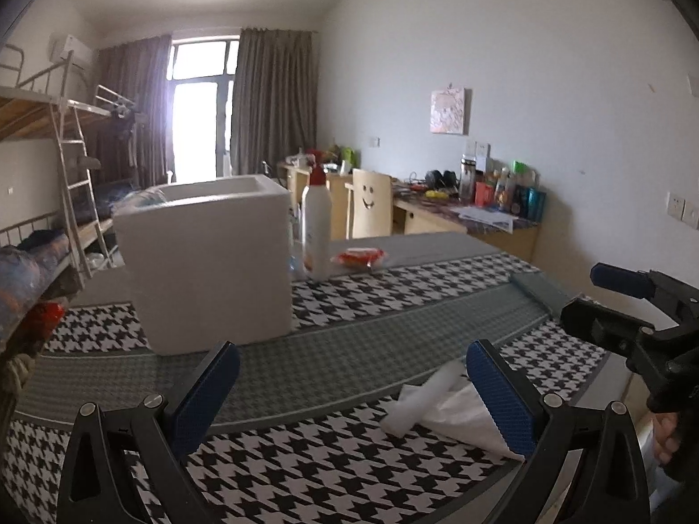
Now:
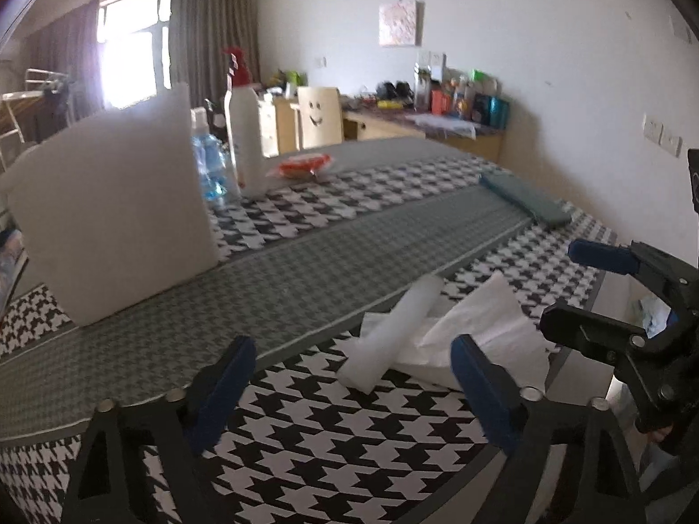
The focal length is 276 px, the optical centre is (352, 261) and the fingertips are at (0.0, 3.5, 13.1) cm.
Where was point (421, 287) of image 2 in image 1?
[447, 369]
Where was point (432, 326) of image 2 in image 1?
[450, 397]
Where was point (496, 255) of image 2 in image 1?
[511, 347]
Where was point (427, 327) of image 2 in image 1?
[447, 397]
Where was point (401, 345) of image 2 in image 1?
[427, 408]
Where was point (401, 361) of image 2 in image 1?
[426, 419]
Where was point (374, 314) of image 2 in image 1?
[410, 386]
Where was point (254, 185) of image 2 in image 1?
[321, 271]
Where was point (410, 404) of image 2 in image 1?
[428, 448]
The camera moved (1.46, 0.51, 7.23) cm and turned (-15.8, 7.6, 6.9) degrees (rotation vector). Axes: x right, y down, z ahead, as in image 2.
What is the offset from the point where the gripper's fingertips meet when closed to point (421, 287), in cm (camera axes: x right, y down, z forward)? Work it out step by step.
Same point in image 1: (447, 369)
Lens distortion: too large to triangulate
Estimated depth ≈ 19.4 cm
Right of the camera ≈ 5.0 cm
Down from the camera ≈ 1.9 cm
Offset = (right, down, depth) - fingertips = (5.0, 1.9, 19.4) - (0.0, 3.5, 13.1) = (5.0, -1.6, 6.3) cm
If I closed now, would that point be between the fingertips? no
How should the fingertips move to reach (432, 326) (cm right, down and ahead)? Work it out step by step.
Same point in image 1: (450, 397)
Lens distortion: too large to triangulate
Estimated depth ≈ 16.6 cm
Right of the camera ≈ 5.0 cm
Down from the camera ≈ 4.1 cm
Offset = (right, down, depth) - fingertips = (5.0, 4.1, 16.6) - (0.0, 3.5, 13.1) = (5.0, 0.6, 3.5) cm
If I closed now, would that point be between the fingertips? no
